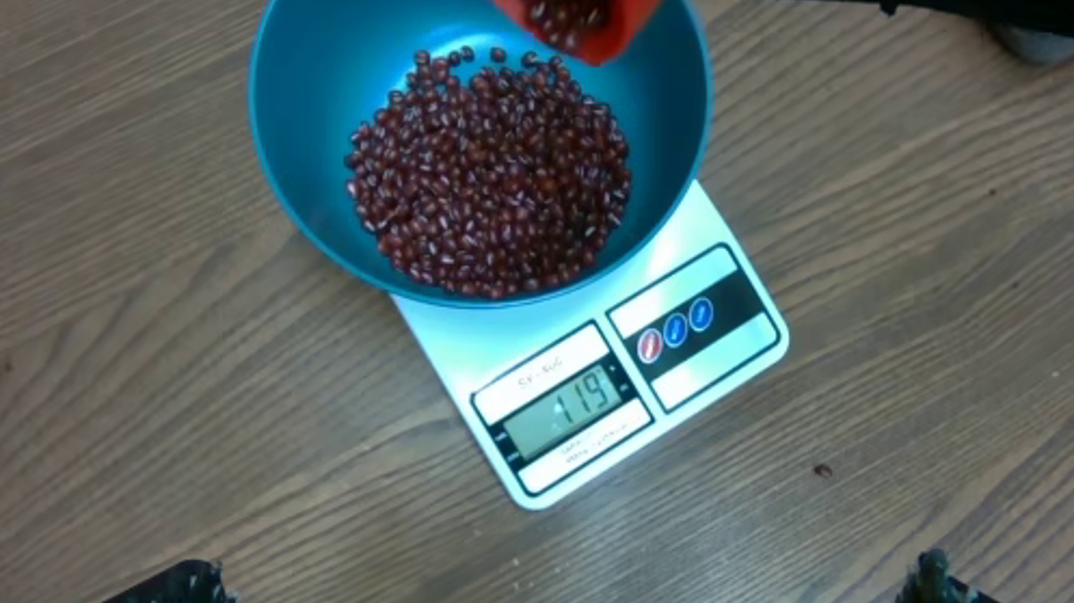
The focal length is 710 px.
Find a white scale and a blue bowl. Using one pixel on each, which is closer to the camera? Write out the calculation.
White scale: at (575, 372), depth ≈ 32.2 cm
Blue bowl: at (359, 14), depth ≈ 29.0 cm
Compare the depths: 29.0 < 32.2
Closer: blue bowl
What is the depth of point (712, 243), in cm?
33.3
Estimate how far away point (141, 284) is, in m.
0.34
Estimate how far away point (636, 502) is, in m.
0.33
